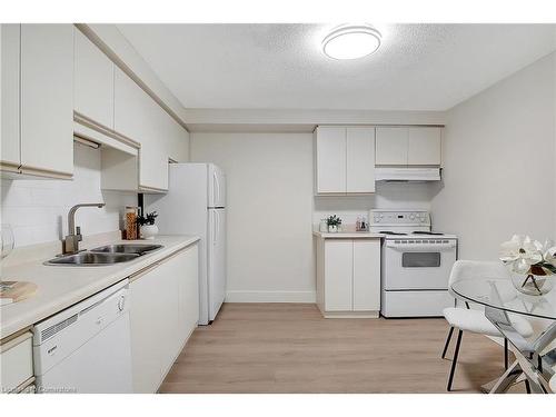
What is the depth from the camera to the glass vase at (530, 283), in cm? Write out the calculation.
Opposite edges: (511, 280), (555, 283)
True span parallel to the image plane ≈ 23.5 cm
Span in the image = √((555 - 511)² + (283 - 280)²) = 44 px
Focal length ≈ 300 px
Depth = focal length × true span / span in the image = 300 × 23.5 / 44 = 160.2 cm
